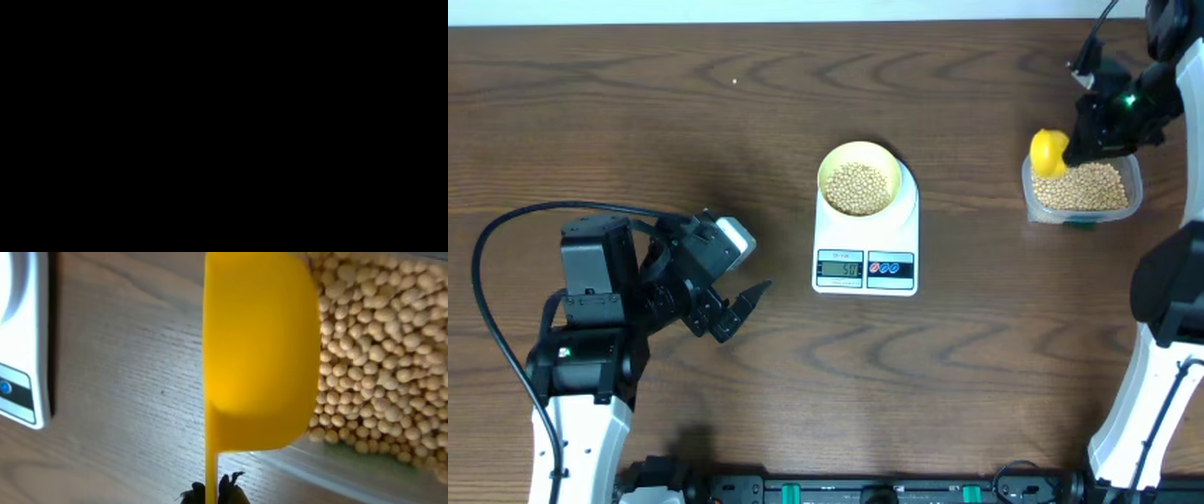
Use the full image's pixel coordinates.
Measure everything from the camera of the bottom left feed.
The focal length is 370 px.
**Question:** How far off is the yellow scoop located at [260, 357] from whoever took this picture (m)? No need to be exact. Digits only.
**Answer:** 0.10

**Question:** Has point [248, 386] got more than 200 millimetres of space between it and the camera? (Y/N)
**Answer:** N

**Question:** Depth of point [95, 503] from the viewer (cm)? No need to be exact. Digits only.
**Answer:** 35

